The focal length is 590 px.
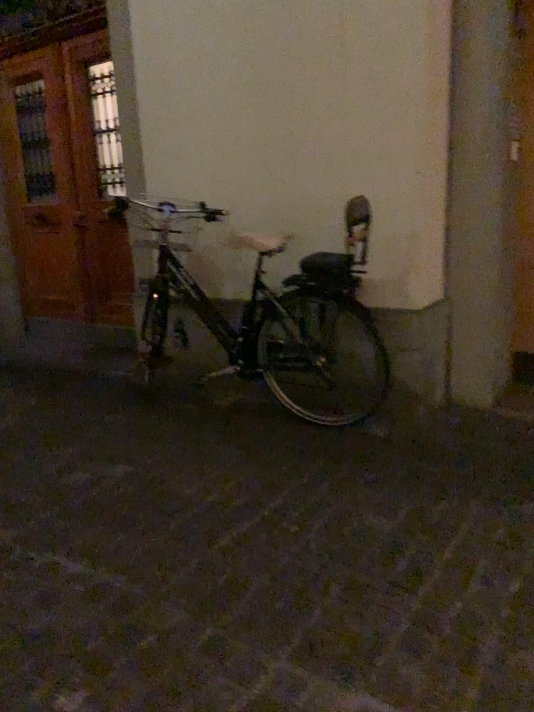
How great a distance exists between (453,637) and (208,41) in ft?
9.31

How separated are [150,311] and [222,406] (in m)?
0.84

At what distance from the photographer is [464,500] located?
86.4 inches

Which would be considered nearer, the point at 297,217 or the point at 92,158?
the point at 297,217

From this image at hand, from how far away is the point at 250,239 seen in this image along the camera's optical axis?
106 inches

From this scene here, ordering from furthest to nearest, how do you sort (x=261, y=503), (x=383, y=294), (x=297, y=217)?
(x=297, y=217) → (x=383, y=294) → (x=261, y=503)

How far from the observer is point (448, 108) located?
2746 millimetres

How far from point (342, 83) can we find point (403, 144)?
0.41 m

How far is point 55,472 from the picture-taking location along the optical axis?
8.28 feet

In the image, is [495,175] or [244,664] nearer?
[244,664]

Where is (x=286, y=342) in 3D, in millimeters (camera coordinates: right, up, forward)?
(109, 32, 3104)

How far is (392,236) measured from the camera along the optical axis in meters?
2.68

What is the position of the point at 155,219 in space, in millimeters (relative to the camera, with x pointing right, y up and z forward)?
(-646, 754, 3455)

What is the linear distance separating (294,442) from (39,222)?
3.00 metres

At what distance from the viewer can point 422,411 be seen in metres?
2.94

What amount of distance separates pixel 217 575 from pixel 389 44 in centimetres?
220

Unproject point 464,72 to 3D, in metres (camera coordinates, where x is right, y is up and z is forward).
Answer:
(0.90, 1.24, 2.65)

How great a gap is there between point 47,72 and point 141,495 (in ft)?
10.6

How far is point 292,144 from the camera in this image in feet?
9.37

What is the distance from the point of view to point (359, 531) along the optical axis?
203 centimetres

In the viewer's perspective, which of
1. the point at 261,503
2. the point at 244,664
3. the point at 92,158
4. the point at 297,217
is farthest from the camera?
the point at 92,158

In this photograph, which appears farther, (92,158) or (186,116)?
(92,158)

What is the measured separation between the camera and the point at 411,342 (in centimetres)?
289
